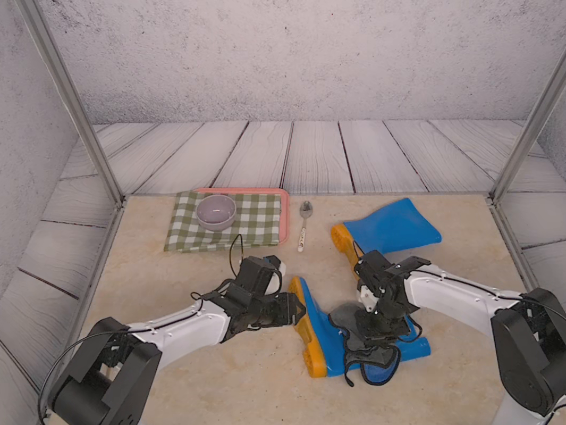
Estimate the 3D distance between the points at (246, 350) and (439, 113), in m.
0.777
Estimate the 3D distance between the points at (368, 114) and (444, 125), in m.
0.215
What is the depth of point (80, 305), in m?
1.054
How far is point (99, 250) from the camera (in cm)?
116.4
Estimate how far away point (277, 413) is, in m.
0.832
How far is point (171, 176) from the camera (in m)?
1.216
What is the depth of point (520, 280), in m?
1.050
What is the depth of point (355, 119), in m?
1.077
